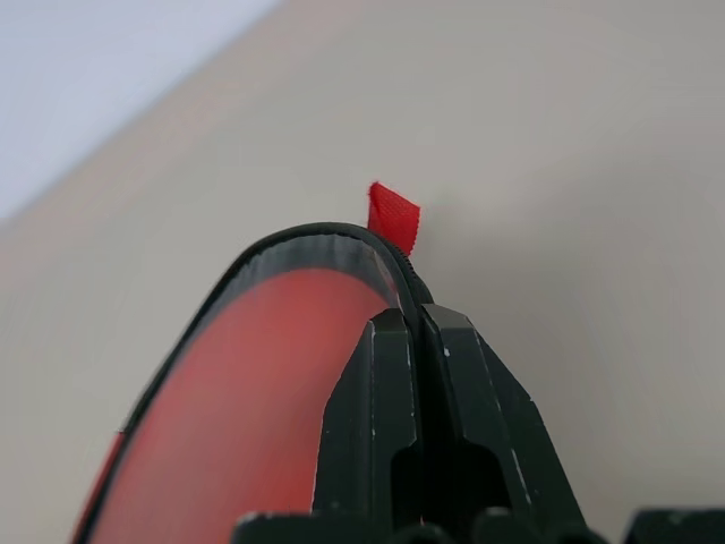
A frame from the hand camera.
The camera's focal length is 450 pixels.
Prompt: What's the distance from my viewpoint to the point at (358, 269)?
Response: I'd say 4.9 in.

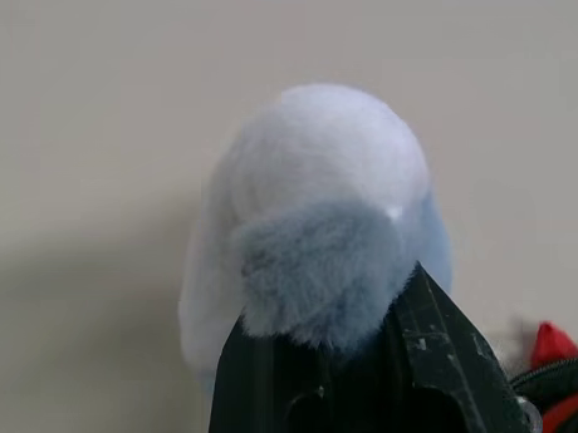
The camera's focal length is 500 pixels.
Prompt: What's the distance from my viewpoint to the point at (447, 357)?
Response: I'd say 2.5 in.

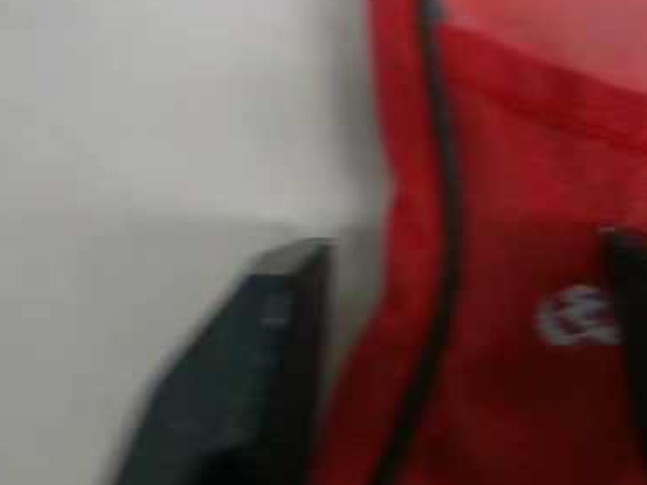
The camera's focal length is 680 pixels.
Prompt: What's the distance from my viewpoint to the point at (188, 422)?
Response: I'd say 2.6 in.

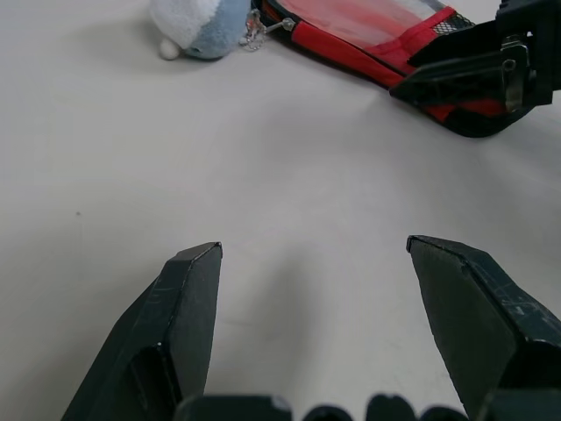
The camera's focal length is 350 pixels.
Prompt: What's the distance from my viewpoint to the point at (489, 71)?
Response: I'd say 7.7 in.

